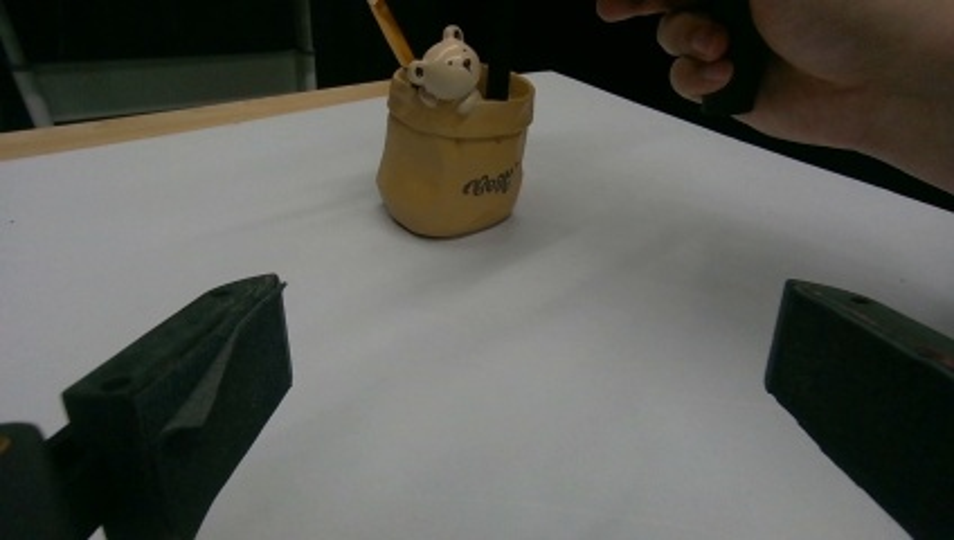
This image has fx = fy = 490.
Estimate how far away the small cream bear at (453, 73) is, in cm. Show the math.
Physical size ≈ 3.3 cm
Endpoints: (424, 102), (475, 52)
Apparent size = sqrt((475 - 424)^2 + (102 - 52)^2) = 71 px
Distance from the camera = focal length * physical size / apparent size = 490 * 3.3 / 71 = 22.8 cm
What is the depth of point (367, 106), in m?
0.430
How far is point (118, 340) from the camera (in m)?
0.190
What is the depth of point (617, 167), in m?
0.392
